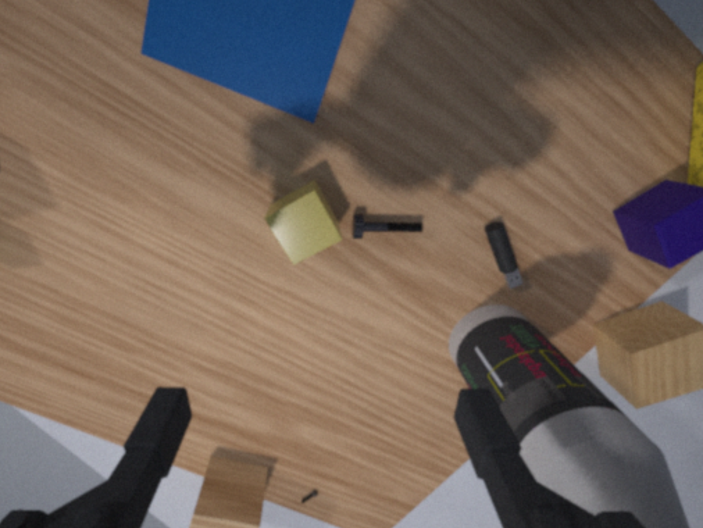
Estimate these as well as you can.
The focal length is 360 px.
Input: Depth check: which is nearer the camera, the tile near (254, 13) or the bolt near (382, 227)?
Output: The tile
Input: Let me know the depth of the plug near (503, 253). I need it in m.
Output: 0.220 m
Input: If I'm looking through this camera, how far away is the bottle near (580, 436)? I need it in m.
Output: 0.152 m
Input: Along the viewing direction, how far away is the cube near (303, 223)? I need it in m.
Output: 0.182 m
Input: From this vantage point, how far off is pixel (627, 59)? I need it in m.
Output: 0.197 m
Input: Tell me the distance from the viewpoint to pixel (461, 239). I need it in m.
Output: 0.226 m
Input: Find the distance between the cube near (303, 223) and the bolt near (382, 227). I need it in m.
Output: 0.049 m
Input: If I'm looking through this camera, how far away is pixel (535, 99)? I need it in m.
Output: 0.199 m
